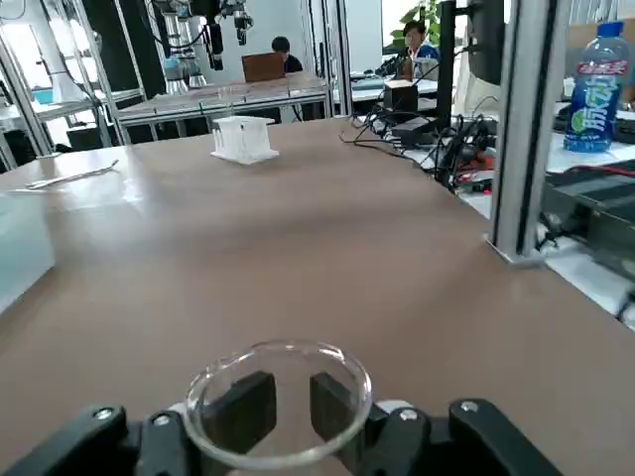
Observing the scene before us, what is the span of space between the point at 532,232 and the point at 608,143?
0.56 metres

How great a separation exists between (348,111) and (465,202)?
0.98 meters

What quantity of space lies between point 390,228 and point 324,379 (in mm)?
440

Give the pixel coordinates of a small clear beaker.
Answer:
(277, 348)

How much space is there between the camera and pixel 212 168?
99.1cm

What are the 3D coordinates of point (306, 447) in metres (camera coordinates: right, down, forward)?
(-0.005, 0.073, 0.134)

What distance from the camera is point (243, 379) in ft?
0.42

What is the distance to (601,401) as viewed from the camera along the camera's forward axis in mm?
265

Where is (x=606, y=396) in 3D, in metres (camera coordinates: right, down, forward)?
(0.203, 0.111, 0.269)

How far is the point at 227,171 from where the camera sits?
94.3 centimetres

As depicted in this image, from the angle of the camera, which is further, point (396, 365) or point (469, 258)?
point (469, 258)

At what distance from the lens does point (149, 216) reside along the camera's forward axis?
2.327 ft

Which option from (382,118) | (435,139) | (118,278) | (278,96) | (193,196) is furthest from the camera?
(278,96)

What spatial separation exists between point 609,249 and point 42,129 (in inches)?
68.12

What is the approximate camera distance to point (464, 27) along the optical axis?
40.29 inches

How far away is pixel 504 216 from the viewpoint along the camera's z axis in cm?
44.3

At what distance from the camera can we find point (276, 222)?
0.62 m

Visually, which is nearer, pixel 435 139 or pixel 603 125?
pixel 603 125
